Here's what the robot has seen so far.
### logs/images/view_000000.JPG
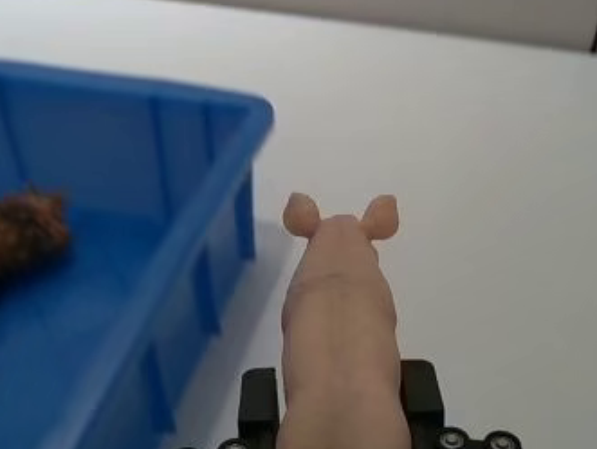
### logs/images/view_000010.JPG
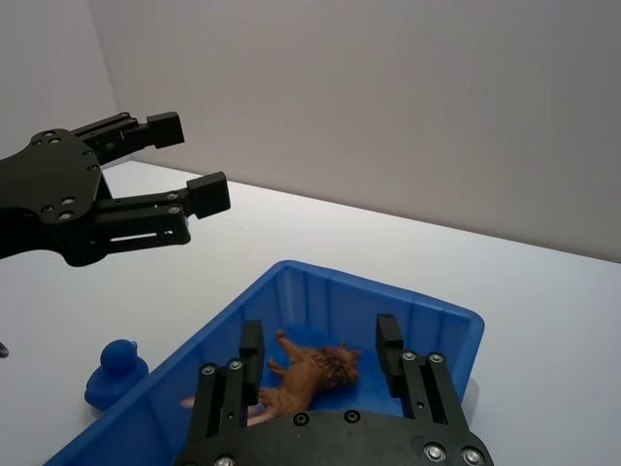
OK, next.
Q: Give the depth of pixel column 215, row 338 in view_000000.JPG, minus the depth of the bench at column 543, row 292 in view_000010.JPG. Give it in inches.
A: -4.1
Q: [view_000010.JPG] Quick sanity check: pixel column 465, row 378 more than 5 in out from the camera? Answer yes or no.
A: yes
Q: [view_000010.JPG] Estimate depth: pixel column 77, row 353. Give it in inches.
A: 14.9
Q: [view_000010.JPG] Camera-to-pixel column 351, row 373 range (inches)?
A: 11.4
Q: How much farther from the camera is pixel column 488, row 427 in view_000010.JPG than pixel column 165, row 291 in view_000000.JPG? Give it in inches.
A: 2.6
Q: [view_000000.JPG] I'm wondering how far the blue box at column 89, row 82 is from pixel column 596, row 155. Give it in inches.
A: 10.6
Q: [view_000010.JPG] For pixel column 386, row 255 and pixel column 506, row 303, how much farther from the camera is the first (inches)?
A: 3.4
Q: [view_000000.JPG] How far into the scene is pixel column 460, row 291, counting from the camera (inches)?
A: 12.4
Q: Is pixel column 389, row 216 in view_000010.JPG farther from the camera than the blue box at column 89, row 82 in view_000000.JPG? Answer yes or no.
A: yes
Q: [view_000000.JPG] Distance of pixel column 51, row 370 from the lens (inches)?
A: 10.9
